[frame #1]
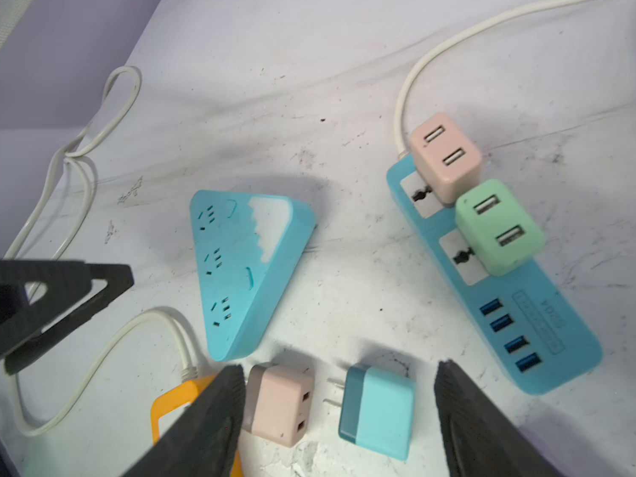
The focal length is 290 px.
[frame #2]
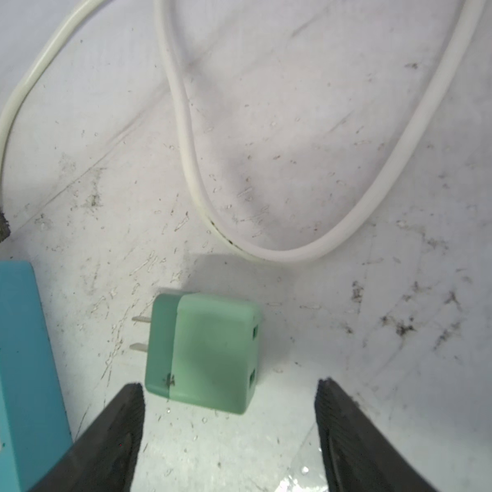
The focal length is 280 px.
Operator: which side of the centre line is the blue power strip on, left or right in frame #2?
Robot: left
